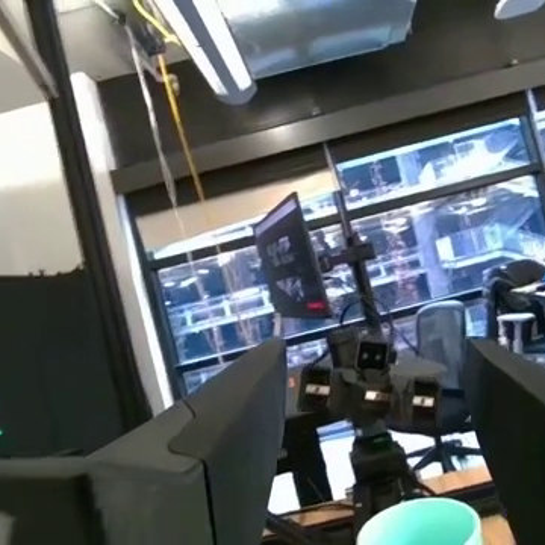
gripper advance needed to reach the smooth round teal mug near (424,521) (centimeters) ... 18.9
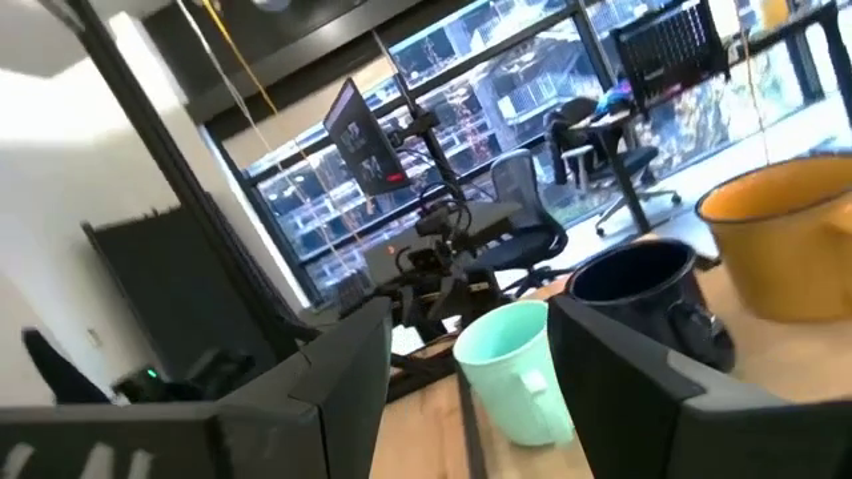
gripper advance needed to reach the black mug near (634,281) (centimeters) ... 24.6
